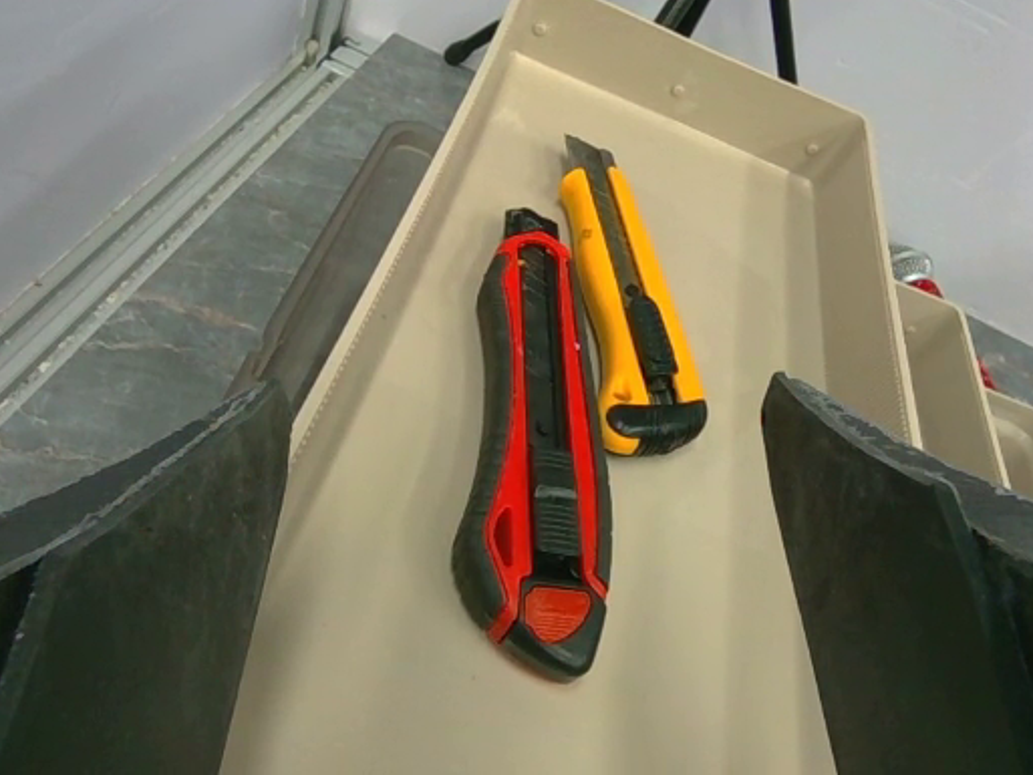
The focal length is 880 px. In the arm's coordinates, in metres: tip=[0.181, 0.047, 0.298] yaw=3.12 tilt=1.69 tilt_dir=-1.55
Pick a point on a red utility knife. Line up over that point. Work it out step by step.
Red utility knife: pixel (534, 524)
Where the gripper would land: (403, 624)
Error right in the image: about 0.027 m
Error up in the image: about 0.023 m
Image right, in the arm's axes = (cos(yaw), sin(yaw)) = (cos(3.12), sin(3.12)) = (-1.000, 0.022)
Image up, in the arm's axes = (-sin(yaw), cos(yaw)) = (-0.022, -1.000)
Move = error right * image right + error up * image up = 0.027 * (-1.000, 0.022) + 0.023 * (-0.022, -1.000) = (-0.028, -0.022) m
New position = tip + move = (0.181, 0.047) + (-0.028, -0.022) = (0.153, 0.025) m
Length of the move = sqrt((-0.028)^2 + (-0.022)^2) = 0.036 m
Lined up before the move (within 0.02 m)? 0.036 >= 0.02, so no
